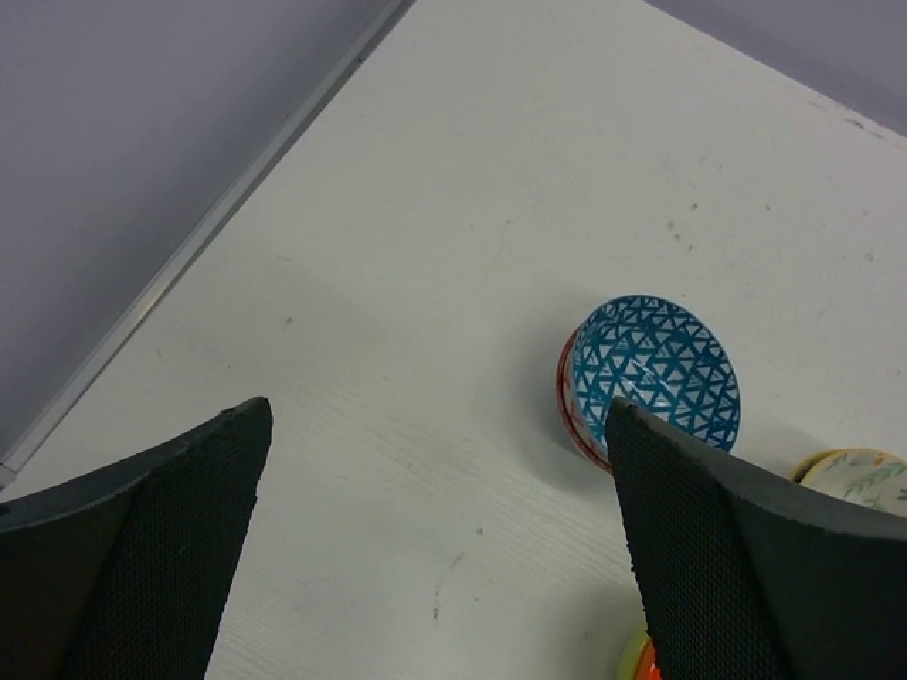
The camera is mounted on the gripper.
Distance between end-effector fingertips and the blue-patterned bowl located at (644, 350)?
(1) 10.5 inches
(2) 6.8 inches
1
Advance the TCP 1.4 inches along its approach direction: would it remain short of the patterned cream bowl located at (868, 478)?
(1) Yes
(2) No
1
What's the horizontal offset of the patterned cream bowl located at (868, 478) from the tool tip in this view?
(1) 10.6 inches right
(2) 10.6 inches left
1
